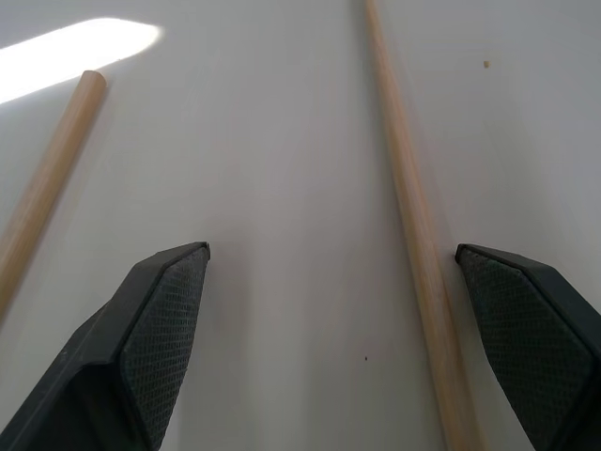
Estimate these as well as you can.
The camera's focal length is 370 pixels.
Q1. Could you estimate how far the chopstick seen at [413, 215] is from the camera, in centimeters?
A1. 10.5 cm

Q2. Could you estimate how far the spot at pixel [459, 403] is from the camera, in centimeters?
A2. 8.5 cm

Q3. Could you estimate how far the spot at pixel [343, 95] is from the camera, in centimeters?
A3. 13.0 cm

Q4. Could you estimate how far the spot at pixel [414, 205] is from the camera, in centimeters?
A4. 10.6 cm

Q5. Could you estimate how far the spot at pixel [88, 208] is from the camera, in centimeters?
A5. 12.0 cm

